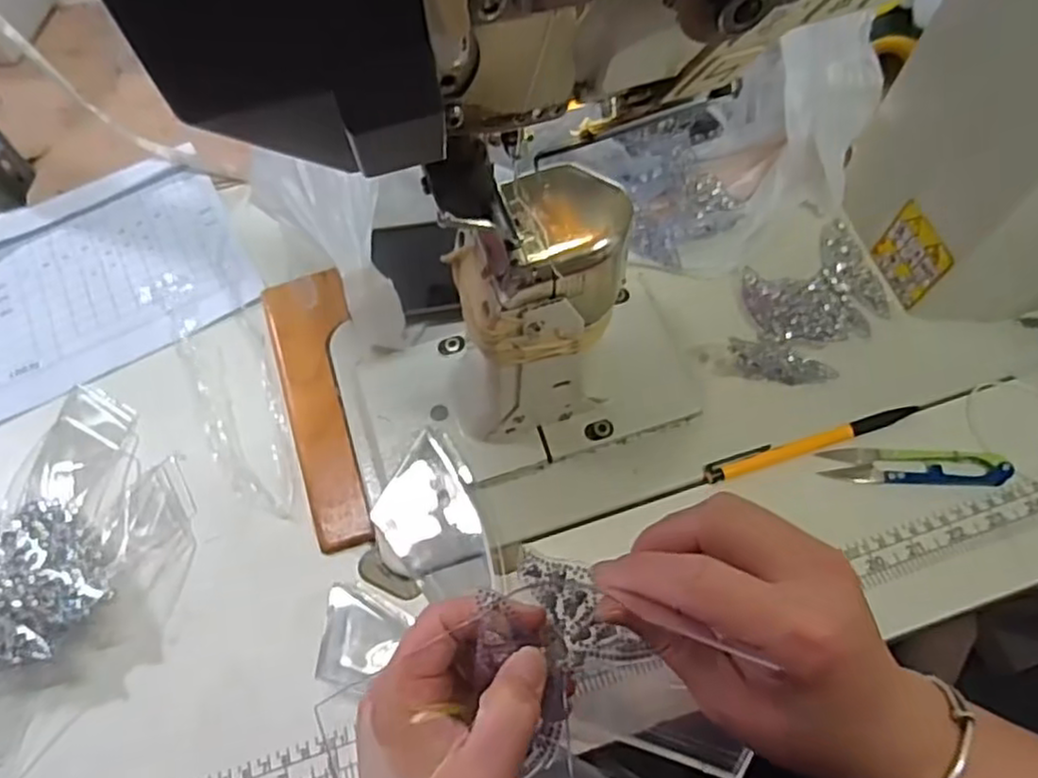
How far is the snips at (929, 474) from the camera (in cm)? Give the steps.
Opposite edges: (819, 456), (1011, 463)
True size parallel to the image plane ≈ 11.5 cm
Apparent size = √((1011 - 819)² + (463 - 456)²) = 192 px
Focal length ≈ 710 px
Distance from the camera = focal length × true size / apparent size = 710 × 11.5 / 192 = 42.5 cm
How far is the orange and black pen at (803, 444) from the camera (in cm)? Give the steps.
Opposite edges: (704, 477), (920, 409)
True size parallel to the image plane ≈ 13.9 cm
Apparent size = √((920 - 704)² + (477 - 409)²) = 226 px
Distance from the camera = focal length × true size / apparent size = 710 × 13.9 / 226 = 43.7 cm
